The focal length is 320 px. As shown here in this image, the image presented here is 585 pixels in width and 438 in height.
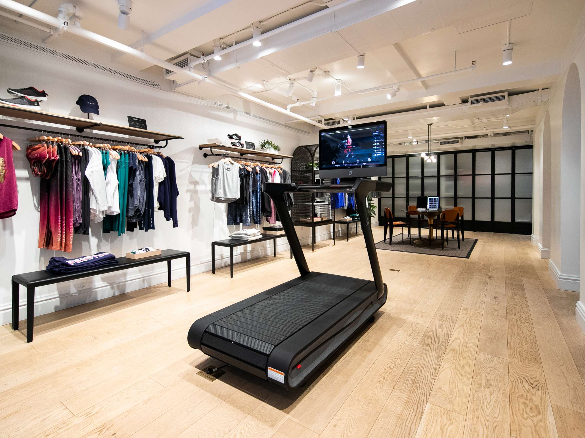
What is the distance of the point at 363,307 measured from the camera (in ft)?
9.26

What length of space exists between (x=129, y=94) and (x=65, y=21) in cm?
135

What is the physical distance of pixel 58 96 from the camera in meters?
3.42

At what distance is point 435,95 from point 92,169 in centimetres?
537

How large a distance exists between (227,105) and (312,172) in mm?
2551

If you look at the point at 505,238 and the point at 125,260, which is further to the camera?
the point at 505,238

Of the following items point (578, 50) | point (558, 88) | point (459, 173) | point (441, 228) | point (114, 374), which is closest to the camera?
point (114, 374)

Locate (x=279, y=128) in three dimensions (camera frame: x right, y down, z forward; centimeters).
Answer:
(-29, -205, 711)

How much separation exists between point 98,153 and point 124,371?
2.37 metres

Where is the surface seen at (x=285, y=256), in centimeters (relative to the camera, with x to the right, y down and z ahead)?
(-15, 76, 634)

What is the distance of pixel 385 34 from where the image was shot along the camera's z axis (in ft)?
10.6

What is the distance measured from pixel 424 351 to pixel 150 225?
11.1ft

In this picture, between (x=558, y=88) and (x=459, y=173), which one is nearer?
(x=558, y=88)

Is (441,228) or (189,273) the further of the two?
(441,228)

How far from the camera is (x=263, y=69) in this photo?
4.16 m

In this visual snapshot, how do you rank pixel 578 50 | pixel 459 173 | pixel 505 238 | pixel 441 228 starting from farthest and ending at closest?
pixel 459 173 → pixel 505 238 → pixel 441 228 → pixel 578 50

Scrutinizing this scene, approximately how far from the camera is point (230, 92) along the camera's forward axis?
4.64 meters

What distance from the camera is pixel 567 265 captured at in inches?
158

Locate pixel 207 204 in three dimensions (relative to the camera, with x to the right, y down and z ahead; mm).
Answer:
(-1412, -244, 5165)

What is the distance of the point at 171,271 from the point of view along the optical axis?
14.8 ft

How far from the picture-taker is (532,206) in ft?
29.0

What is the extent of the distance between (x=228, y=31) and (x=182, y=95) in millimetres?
1911

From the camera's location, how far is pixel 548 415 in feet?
5.85
